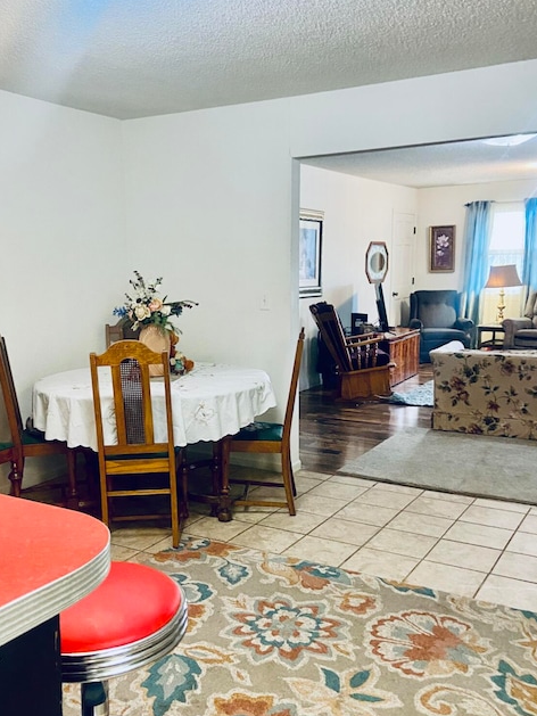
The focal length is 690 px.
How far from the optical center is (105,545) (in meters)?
1.13

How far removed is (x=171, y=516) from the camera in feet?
11.6

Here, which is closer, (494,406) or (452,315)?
(494,406)

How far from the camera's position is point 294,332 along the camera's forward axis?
4.54m

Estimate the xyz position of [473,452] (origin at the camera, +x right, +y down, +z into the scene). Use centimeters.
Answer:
(153, 71, 519)

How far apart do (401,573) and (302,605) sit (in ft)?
1.86

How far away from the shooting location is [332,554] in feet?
11.1

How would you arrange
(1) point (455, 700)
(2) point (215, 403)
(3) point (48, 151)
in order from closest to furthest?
(1) point (455, 700) < (2) point (215, 403) < (3) point (48, 151)

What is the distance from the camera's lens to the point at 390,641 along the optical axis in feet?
8.53

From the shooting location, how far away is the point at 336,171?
7.84 metres

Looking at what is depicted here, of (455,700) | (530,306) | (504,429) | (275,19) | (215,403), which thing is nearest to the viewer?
(455,700)

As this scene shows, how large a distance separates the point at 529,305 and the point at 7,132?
7292mm

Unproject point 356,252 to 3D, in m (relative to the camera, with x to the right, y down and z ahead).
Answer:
(1.08, -1.30, 8.57)

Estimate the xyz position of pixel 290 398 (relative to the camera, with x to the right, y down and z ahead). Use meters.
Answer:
(0.13, 0.24, 3.94)

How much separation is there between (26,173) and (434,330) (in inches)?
255

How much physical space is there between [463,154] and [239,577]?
5.32 metres

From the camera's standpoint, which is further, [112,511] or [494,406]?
[494,406]

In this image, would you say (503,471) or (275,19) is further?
(503,471)

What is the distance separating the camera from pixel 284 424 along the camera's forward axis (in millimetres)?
3878

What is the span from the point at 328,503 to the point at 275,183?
6.63ft

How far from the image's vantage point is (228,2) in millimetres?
2685

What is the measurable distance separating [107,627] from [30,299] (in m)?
3.26

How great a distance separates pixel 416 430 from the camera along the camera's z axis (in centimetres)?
581
